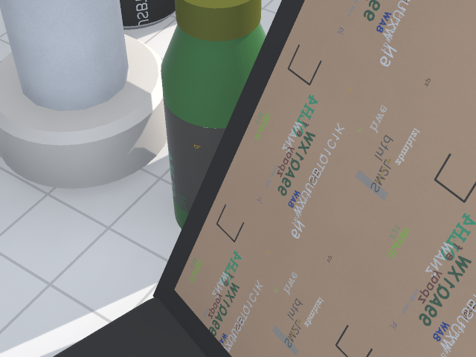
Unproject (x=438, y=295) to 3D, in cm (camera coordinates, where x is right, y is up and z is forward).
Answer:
(5.4, -3.2, 20.3)

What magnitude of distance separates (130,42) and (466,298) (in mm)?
225

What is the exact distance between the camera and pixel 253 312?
0.253 metres

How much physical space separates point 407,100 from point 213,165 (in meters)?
0.081

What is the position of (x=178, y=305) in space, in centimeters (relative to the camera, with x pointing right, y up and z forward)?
(-2.2, -4.7, 28.0)

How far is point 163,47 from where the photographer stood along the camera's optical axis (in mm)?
422

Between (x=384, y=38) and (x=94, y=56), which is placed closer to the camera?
(x=384, y=38)

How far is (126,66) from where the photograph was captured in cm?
34.4

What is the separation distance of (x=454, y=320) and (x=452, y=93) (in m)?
0.060

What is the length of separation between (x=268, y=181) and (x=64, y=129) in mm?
117

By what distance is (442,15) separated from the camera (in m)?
0.198

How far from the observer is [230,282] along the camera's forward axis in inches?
10.21

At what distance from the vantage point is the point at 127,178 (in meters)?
0.350

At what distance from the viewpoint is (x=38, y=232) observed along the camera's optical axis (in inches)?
12.90

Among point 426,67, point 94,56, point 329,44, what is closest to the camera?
point 426,67

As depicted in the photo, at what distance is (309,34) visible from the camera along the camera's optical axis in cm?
23.0

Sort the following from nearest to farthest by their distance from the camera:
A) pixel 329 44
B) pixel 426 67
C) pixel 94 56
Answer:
pixel 426 67 → pixel 329 44 → pixel 94 56

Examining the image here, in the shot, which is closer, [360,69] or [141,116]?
[360,69]

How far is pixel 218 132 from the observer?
0.274 m

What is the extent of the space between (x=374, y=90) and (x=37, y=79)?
16.5 cm

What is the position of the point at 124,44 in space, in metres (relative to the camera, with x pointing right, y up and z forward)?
(-0.051, 0.060, 0.336)

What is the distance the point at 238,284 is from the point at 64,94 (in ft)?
0.408
